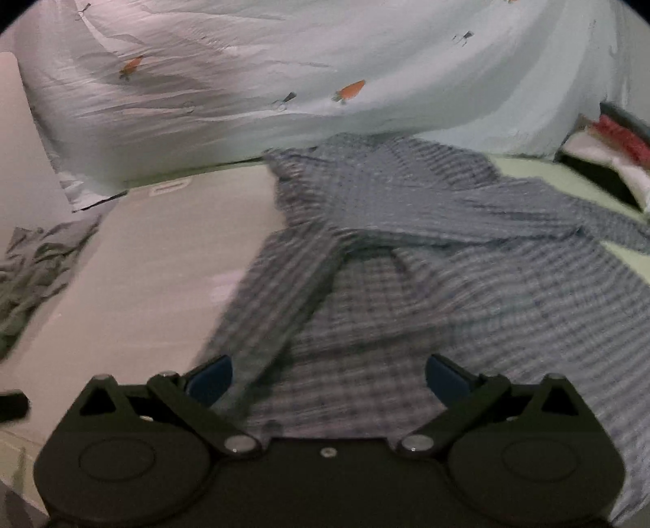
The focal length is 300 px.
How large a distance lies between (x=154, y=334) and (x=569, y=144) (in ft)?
3.20

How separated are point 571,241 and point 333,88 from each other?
0.49 meters

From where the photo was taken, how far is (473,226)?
321 mm

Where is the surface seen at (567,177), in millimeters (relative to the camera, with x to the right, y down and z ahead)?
(566, -259, 543)

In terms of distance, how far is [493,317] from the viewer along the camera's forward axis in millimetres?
220

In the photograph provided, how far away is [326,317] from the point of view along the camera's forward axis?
237mm

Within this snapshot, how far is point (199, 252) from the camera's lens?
1.134 ft

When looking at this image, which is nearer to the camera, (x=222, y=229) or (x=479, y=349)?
(x=479, y=349)

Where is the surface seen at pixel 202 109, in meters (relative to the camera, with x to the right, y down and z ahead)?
(-0.264, -0.350, 0.496)

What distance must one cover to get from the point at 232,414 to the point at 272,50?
1.973ft

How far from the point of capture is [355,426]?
0.552ft

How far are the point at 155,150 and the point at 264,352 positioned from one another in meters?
0.58

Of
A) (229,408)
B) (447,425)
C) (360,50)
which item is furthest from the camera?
(360,50)

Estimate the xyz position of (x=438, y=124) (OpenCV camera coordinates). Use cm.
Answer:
(23.1, -35.3, 57.6)

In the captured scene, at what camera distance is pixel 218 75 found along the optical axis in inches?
18.16

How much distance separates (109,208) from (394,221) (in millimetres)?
605

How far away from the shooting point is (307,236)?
29.0cm

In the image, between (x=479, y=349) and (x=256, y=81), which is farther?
(x=256, y=81)

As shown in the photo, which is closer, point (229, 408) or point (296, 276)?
point (229, 408)

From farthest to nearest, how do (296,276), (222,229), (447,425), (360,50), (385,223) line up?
1. (360,50)
2. (222,229)
3. (385,223)
4. (296,276)
5. (447,425)

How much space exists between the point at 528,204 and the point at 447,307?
0.24m

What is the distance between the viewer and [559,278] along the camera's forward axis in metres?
0.25

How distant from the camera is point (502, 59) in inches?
18.03
